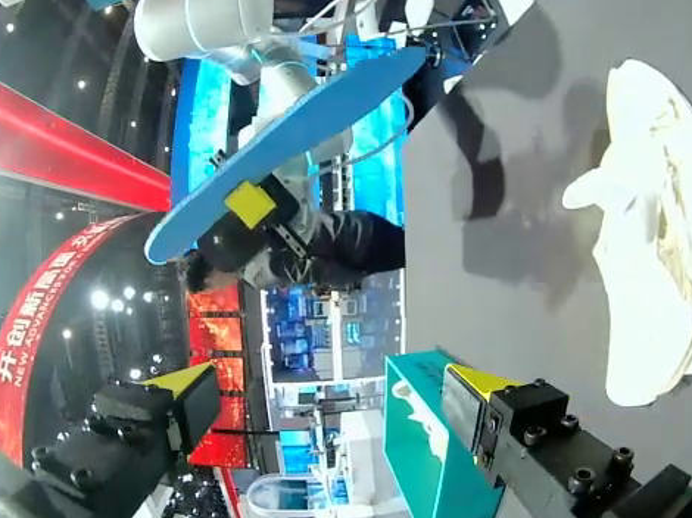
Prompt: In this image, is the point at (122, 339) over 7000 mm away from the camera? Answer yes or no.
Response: No.

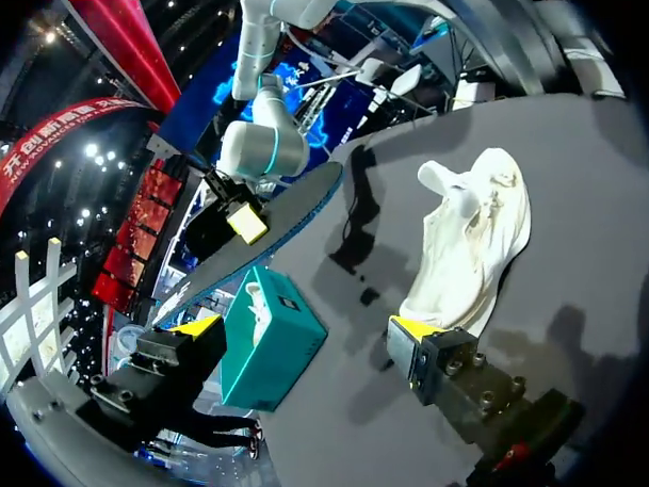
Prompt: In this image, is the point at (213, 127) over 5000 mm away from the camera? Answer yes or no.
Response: No.

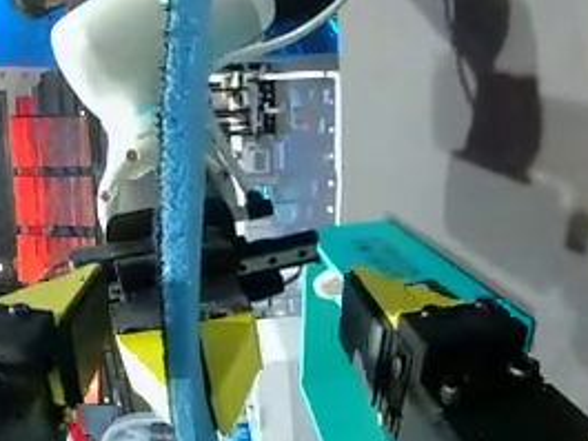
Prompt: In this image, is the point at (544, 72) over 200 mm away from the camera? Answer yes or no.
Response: Yes.

